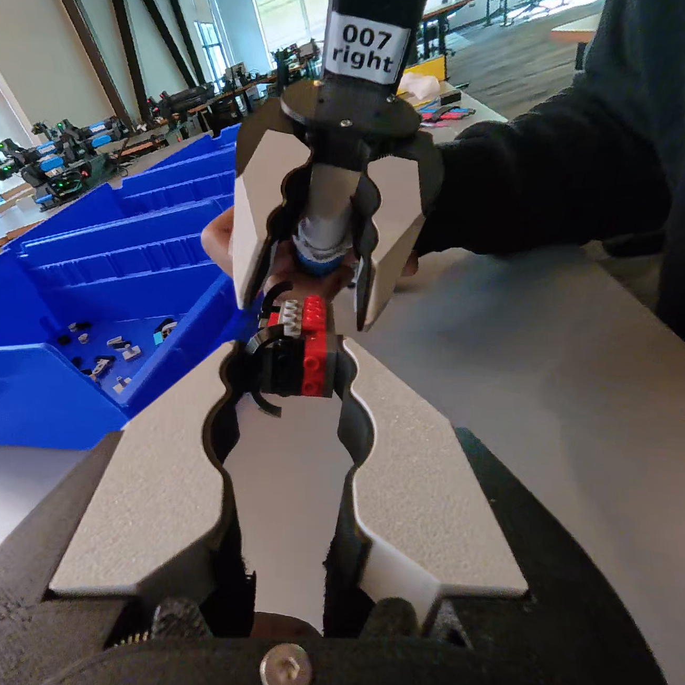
What's the camera-distance offset of the grey table at pixel 517,401 beyond point 378,257 (inches)?
~3.2 in
Compute the depth of point 51,458 in camera coordinates. [inches]
~11.3 in
Measure how far the grey table at pixel 517,401 and point 51,458 are from each other. [inches]
~12.8 in
dist point 299,365 to point 378,257 (inches)?
~2.4 in
What's the depth of point 192,640 in this frame (inches)?
~1.9 in
